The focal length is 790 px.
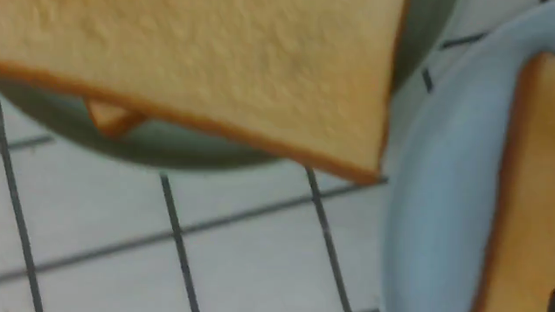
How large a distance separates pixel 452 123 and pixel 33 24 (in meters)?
0.144

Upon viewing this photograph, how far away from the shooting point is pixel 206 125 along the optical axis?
9.03 inches

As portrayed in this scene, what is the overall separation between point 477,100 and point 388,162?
0.040m

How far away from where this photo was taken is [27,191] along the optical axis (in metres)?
0.273

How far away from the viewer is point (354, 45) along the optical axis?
0.771 feet

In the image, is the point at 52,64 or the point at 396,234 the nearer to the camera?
the point at 52,64

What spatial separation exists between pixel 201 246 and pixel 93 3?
8.9cm

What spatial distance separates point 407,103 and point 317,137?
63 mm

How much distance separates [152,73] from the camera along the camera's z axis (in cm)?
23.0

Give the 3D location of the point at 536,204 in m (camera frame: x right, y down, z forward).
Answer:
(0.085, 0.016, 0.257)

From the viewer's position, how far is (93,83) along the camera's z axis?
0.229m

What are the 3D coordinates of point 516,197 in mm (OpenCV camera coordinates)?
(78, 13, 258)

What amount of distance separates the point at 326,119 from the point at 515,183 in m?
0.073

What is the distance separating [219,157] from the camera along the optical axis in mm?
265

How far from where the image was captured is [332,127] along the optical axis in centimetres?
22.9

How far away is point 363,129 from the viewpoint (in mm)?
228

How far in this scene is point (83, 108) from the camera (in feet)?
0.887

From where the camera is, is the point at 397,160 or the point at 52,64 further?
the point at 397,160

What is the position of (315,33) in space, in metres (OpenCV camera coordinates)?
(0.012, -0.037, 0.236)

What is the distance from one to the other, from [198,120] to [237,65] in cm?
2.0

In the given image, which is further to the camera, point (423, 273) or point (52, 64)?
point (423, 273)
